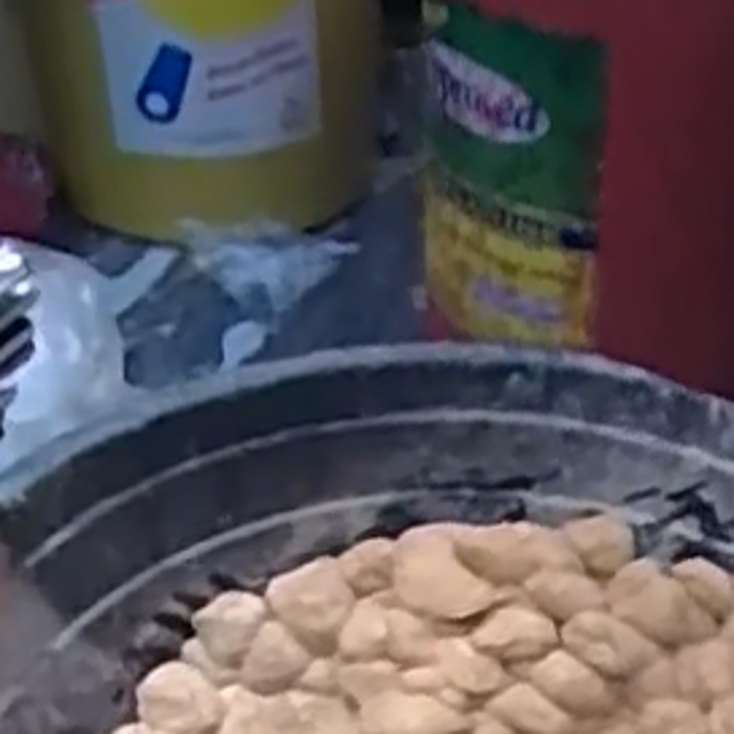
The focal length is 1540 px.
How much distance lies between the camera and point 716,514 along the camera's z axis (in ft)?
3.422

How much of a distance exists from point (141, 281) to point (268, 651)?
0.687 m

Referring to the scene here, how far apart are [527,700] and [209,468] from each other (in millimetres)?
270

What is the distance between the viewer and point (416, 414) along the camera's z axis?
1.091m

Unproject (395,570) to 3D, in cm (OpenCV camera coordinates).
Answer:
(2.0, 14.3, 107.6)

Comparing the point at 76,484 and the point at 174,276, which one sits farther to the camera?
the point at 174,276

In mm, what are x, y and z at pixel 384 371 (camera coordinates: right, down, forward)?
(13, 3, 1088)

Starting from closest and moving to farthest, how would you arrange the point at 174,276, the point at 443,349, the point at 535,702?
1. the point at 535,702
2. the point at 443,349
3. the point at 174,276

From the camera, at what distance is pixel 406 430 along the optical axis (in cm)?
109.3

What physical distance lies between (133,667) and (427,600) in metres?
0.205

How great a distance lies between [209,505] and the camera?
1.067 metres

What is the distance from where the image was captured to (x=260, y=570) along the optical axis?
42.76 inches

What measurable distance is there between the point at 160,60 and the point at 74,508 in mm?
672

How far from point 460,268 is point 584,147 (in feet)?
0.794

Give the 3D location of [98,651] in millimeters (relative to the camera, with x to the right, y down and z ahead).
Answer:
(-176, 188, 1025)

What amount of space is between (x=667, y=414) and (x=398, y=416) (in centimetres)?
19.0

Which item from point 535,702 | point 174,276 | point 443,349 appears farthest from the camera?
point 174,276

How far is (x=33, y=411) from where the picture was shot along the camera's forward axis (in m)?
1.434

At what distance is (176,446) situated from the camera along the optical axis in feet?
3.453

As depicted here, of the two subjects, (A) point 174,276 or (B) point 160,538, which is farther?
(A) point 174,276

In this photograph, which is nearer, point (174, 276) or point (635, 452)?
point (635, 452)

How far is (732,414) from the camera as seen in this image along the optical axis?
102.8 cm

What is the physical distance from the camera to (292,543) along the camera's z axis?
1.098 m
